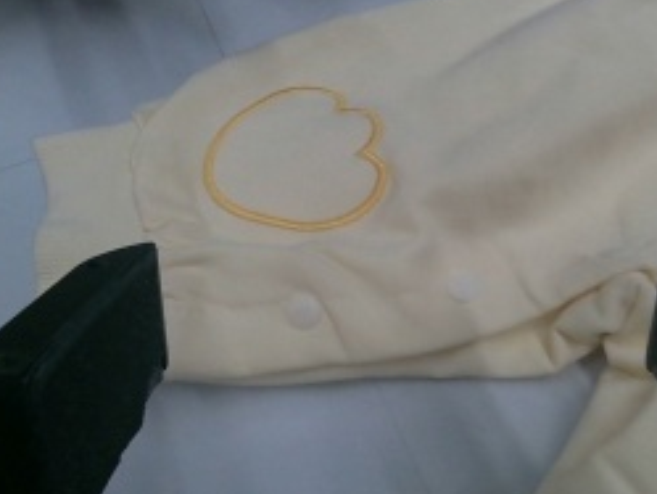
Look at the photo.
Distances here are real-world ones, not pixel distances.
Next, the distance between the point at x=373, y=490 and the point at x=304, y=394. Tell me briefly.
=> Around 31 mm, point to point.
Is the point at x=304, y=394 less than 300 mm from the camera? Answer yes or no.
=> yes
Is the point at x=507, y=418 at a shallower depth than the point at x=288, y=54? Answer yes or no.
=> yes
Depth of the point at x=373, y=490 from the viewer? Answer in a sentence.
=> It's roughly 145 mm from the lens.
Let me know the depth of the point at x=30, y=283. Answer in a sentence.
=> The point at x=30, y=283 sits about 188 mm away.
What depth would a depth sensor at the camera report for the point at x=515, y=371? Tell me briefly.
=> Close to 149 mm.
